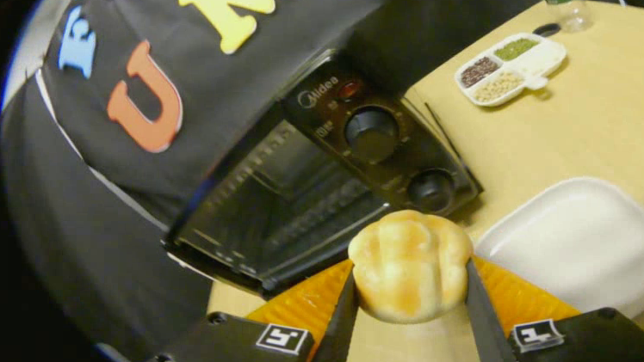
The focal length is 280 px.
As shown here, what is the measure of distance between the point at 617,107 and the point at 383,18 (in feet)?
1.648

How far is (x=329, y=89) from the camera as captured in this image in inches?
6.67

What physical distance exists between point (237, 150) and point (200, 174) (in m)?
0.649

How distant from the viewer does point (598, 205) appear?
0.134m

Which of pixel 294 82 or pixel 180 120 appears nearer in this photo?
pixel 294 82

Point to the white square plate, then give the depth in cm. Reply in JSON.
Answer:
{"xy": [588, 240], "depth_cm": 13.2}

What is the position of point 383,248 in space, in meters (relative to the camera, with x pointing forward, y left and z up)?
(0.127, -0.028, -0.038)

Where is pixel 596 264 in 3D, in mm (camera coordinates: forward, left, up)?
(118, -193, -84)

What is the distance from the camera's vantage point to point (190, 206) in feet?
0.972

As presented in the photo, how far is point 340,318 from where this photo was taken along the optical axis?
0.091 meters

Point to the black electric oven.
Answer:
(321, 180)

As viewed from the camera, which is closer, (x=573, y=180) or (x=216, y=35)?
(x=573, y=180)

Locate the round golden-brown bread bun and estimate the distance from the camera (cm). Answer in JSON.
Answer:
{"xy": [410, 266], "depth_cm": 11.5}

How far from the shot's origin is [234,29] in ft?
1.850

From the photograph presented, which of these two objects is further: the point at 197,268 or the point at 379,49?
the point at 379,49

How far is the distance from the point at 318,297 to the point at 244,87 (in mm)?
656

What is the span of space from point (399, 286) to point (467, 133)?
0.289 metres

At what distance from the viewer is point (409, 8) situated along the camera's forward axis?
0.460 metres

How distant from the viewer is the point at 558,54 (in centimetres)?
22.4

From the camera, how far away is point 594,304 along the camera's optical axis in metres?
0.103
